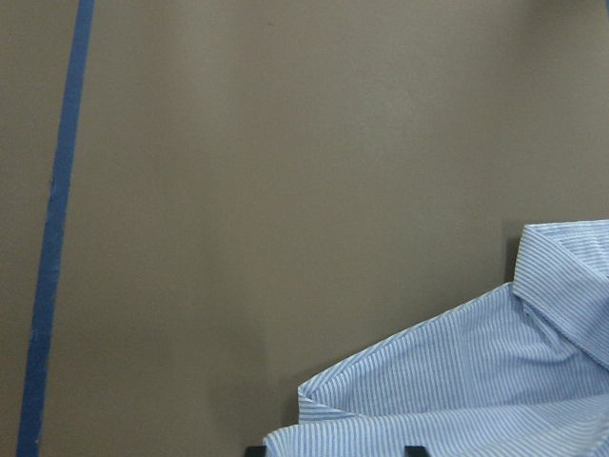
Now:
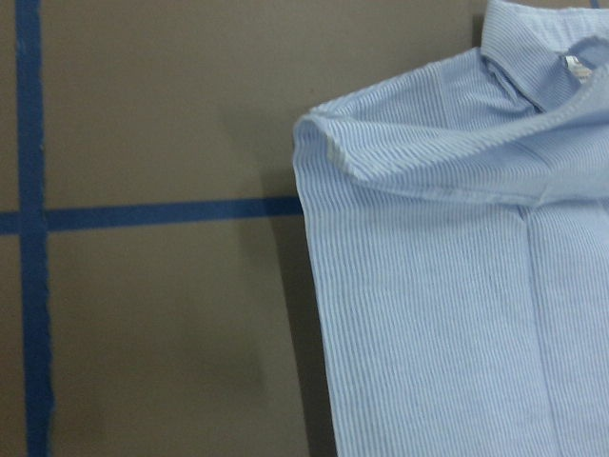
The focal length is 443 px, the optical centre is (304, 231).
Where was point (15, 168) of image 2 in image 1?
out of view
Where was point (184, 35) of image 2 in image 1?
[182, 316]
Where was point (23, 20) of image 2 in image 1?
[41, 318]
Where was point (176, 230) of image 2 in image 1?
out of view
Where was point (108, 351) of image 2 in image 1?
out of view
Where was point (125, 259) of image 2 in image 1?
out of view
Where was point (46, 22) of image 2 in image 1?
[60, 318]
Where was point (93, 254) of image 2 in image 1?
out of view
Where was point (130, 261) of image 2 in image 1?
out of view
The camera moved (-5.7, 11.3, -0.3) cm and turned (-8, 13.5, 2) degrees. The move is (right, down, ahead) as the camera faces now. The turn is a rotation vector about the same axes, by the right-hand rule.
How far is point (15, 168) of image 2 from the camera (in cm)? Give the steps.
Match in image 1: out of view, so can't triangulate
Estimated depth ≈ 18.0 cm
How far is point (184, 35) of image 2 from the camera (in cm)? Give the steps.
Match in image 1: (182, 316)
Lens distortion: small
Corrected for the turn = (182, 316) rotated by (8, -13.5, -2) degrees = (65, 265)
Parallax in y = 265 - 35 = 230 px
Pixels from centre = 265 - 231 = 34 px
Depth = (focal length * move down - pixels from centre * move ahead) / parallax = (443 * 11.3 - 34 * (-0.3)) / 230 = (5005.9 - (-10.2)) / 230 = 5016.1 / 230 = 21.8 cm
